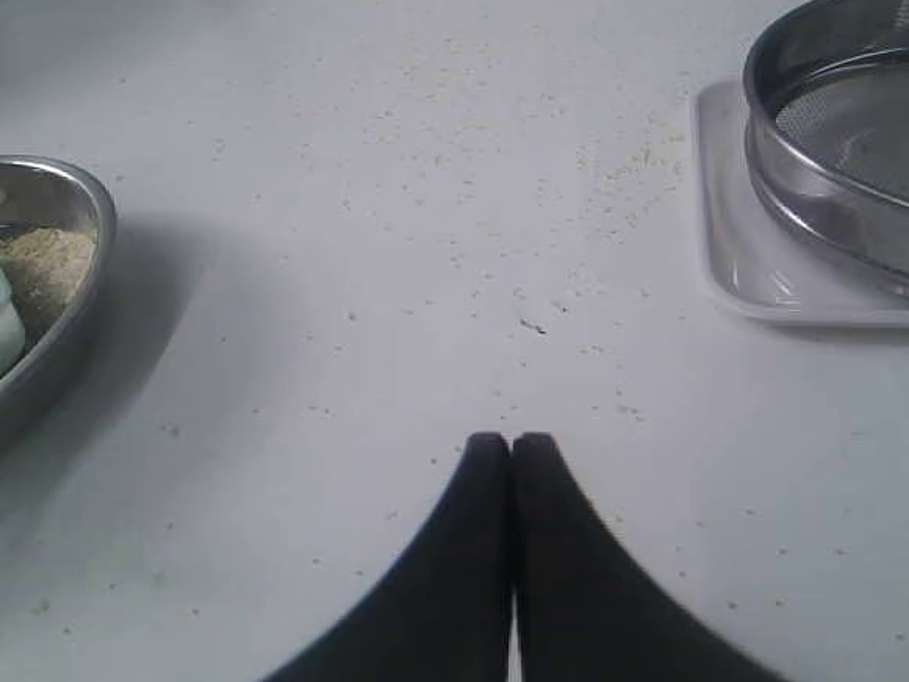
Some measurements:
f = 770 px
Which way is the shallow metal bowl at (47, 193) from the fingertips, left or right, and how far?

It's 9.0in left.

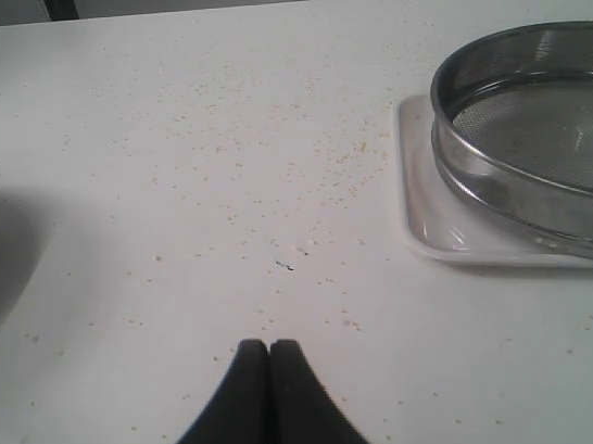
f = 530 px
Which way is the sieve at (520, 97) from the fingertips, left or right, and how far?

It's 7.7in right.

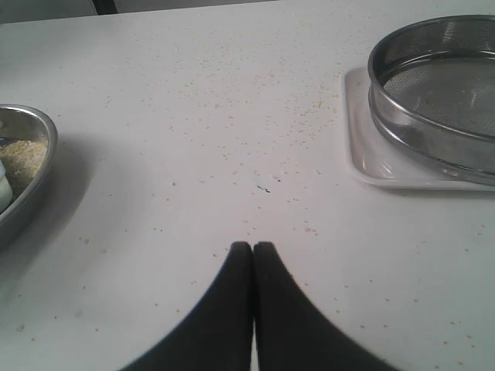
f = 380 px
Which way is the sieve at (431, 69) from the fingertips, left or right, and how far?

It's 7.7in right.

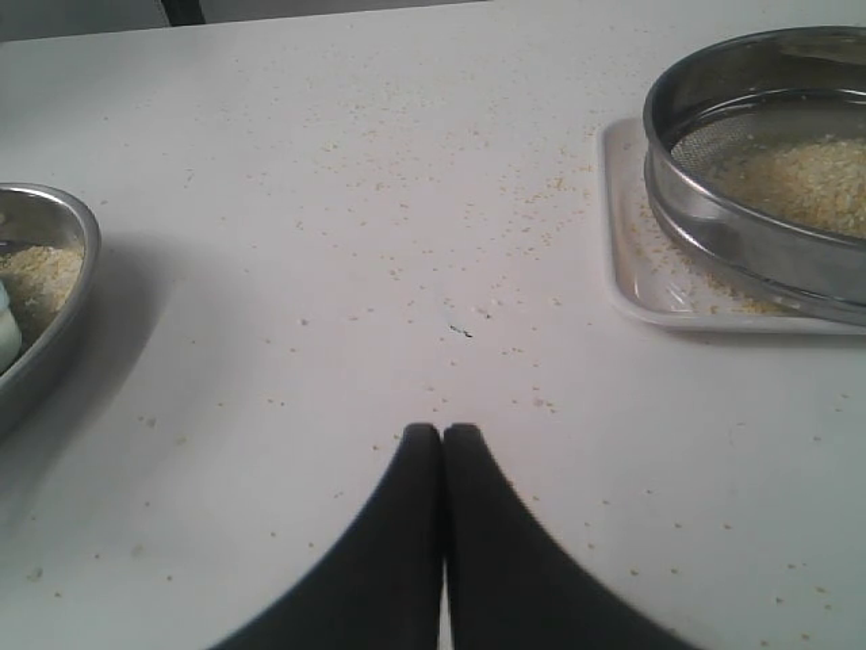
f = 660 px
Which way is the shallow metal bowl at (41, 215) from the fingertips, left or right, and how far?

It's 9.0in left.

